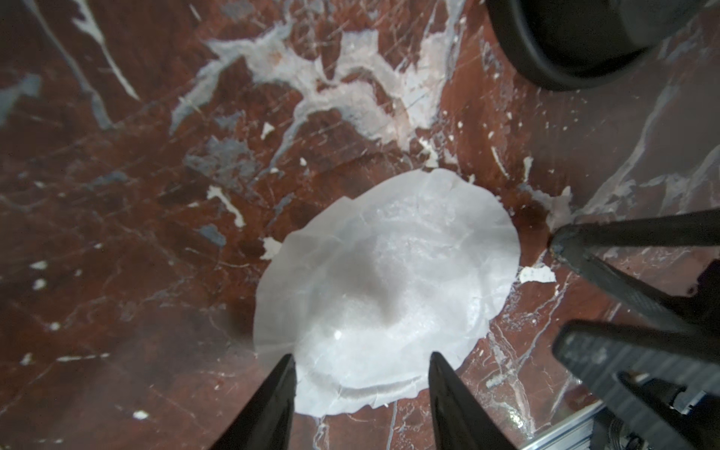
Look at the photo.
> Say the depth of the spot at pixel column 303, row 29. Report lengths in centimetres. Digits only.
7.1
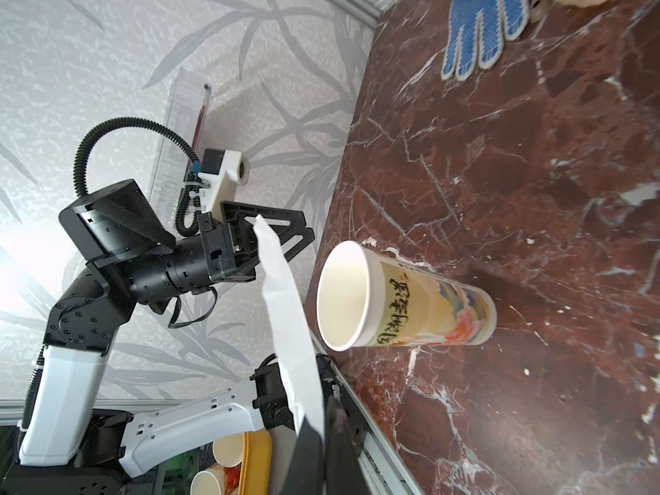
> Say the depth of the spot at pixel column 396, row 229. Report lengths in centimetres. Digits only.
45.9
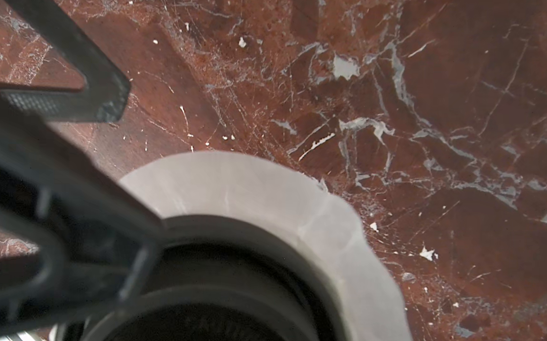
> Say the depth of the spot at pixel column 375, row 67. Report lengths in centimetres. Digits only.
27.3
